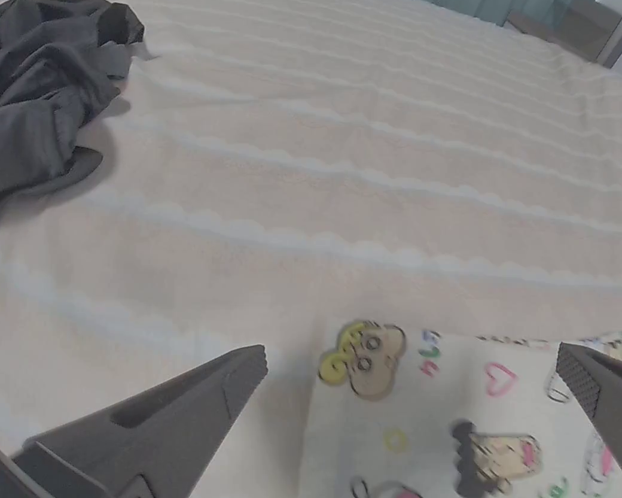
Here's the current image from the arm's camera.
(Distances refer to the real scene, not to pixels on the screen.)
- pixel (335, 168) to pixel (587, 394) straight line: 23.0 centimeters.
- pixel (465, 42) to pixel (308, 198) straight line: 60.4 centimeters.
- pixel (402, 158) to pixel (433, 271) straight line: 12.0 centimeters.
- distance camera to pixel (335, 168): 25.6 centimeters.
- larger camera distance pixel (427, 403) or pixel (402, 158): Pixel (402, 158).
- nearest to cam (pixel (465, 42)|pixel (587, 394)): Pixel (587, 394).
